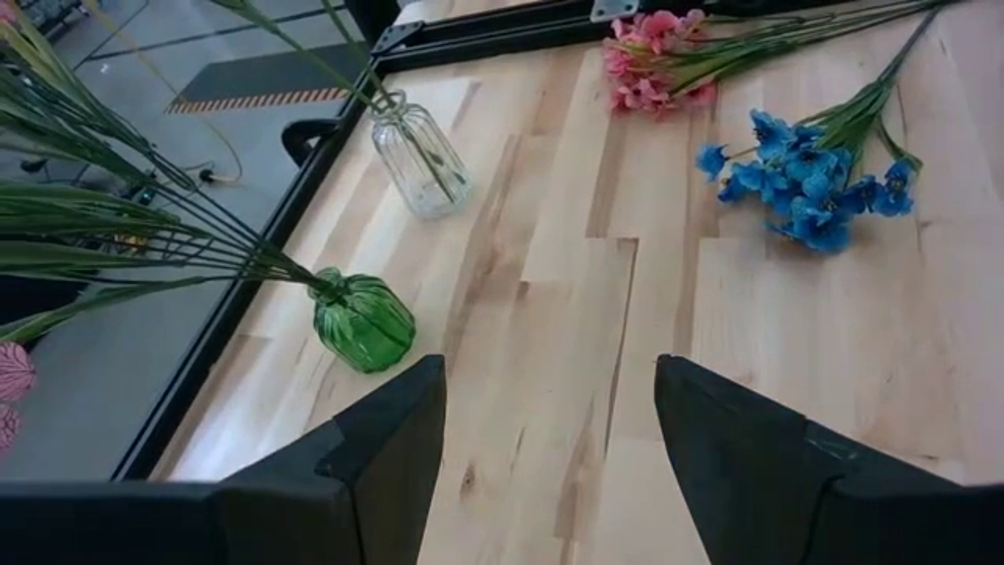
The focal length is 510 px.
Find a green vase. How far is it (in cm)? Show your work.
Location: (364, 322)
Opposite edges: (328, 347), (388, 287)
Span in pixels = sqrt((388 - 328)^2 + (347 - 287)^2) = 85 px
True span: about 6.1 cm
Depth = focal length * true span / span in pixels = 510 * 6.1 / 85 = 36.6 cm
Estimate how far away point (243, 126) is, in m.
2.617
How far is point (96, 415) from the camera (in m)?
1.741
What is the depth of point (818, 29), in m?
0.453
